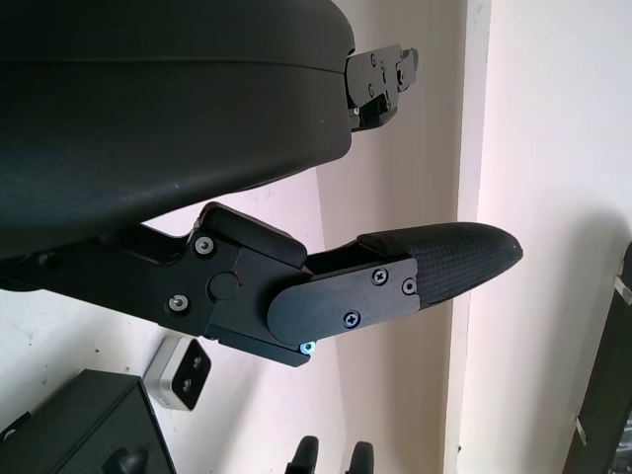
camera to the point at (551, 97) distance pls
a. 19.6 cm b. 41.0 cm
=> b.
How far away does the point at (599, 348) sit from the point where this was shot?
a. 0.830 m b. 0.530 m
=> b.
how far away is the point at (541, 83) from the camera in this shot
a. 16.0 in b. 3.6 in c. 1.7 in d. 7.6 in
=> a.
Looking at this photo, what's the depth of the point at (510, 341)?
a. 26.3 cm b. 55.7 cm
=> b.
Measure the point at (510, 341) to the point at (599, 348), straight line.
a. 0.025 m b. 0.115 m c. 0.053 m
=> b.
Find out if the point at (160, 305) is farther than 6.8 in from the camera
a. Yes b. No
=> b.
